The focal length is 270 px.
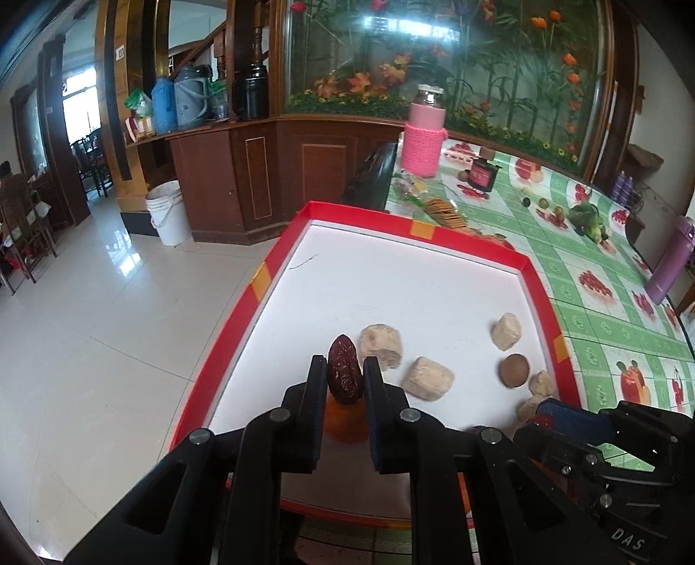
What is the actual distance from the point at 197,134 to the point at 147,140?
1.313 ft

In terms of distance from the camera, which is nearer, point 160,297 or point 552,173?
point 552,173

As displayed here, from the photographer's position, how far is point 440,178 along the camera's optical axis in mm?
485

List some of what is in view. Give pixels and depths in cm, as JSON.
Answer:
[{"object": "orange", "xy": [345, 424], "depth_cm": 11.9}, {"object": "wrinkled dark-red date", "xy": [344, 376], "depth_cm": 11.5}]

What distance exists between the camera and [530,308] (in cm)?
23.3

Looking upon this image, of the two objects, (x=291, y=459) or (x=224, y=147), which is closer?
(x=291, y=459)

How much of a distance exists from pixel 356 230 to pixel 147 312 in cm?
133.6

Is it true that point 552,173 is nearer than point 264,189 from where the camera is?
Yes

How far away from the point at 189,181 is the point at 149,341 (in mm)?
890

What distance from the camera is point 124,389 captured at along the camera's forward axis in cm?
80.6

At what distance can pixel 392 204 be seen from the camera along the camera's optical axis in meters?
0.372

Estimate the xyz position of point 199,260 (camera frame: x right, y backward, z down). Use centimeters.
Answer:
(-85.4, -139.9, -19.2)

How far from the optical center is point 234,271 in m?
1.342

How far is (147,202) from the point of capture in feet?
4.228

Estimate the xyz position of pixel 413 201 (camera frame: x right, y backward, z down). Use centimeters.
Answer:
(8.9, -32.6, -12.0)

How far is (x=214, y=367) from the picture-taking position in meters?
0.141

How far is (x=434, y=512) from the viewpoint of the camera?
0.042 meters

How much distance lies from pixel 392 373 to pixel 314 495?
0.309ft
